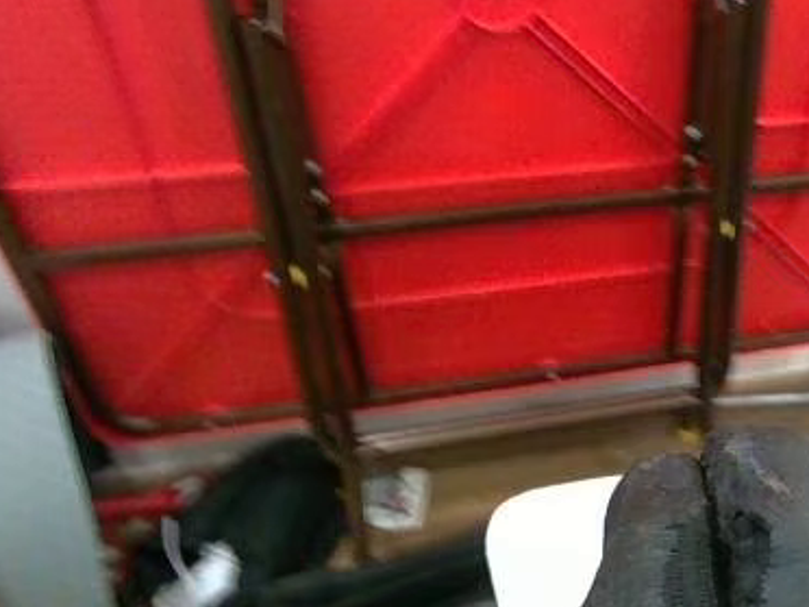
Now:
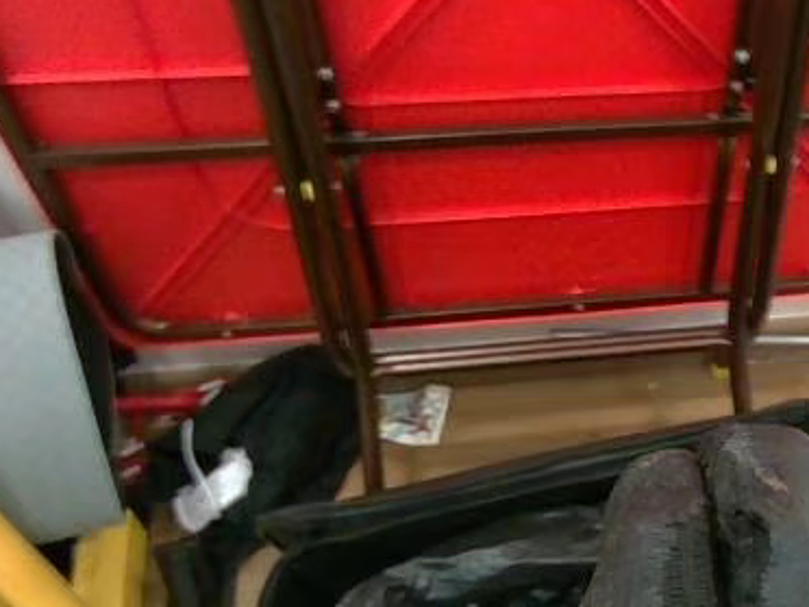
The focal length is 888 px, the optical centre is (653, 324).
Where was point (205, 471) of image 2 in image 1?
[188, 566]
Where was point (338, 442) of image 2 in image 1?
[319, 531]
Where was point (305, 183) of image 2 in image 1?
[295, 270]
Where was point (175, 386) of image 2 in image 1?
[148, 486]
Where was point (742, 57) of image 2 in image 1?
[693, 133]
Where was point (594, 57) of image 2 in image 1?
[558, 140]
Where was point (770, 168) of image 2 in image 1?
[726, 232]
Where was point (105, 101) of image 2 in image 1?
[98, 204]
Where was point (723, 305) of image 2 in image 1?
[687, 366]
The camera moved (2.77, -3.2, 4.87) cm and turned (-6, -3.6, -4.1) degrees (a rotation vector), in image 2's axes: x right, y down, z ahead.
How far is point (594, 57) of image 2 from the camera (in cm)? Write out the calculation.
Match in image 1: (558, 140)
Lens distortion: small
Corrected for the turn = (558, 140) rotated by (6, 3.6, 4.1) degrees = (629, 37)
Disparity in x = 629 − 594 = 35 px
Pixels from centre = 629 − 653 = -24 px
Depth = (focal length × move right − pixels from centre × move ahead) ÷ disparity = (888 × 2.77 − (-24) × 4.87) ÷ 35 = (2459.76 − (-116.88)) ÷ 35 = 2576.64 ÷ 35 = 73.6 cm
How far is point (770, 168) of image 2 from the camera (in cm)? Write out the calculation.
Match in image 1: (726, 232)
Lens distortion: small
Corrected for the turn = (726, 232) rotated by (6, 3.6, 4.1) degrees = (794, 143)
Disparity in y = 143 − 168 = -25 px
Pixels from centre = 143 − 324 = -181 px
Depth = (focal length × move down − pixels from centre × move ahead) ÷ disparity = (888 × (-3.2) − (-181) × 4.87) ÷ (-25) = (-2841.6 − (-881.47)) ÷ (-25) = -1960.13 ÷ (-25) = 78.4 cm
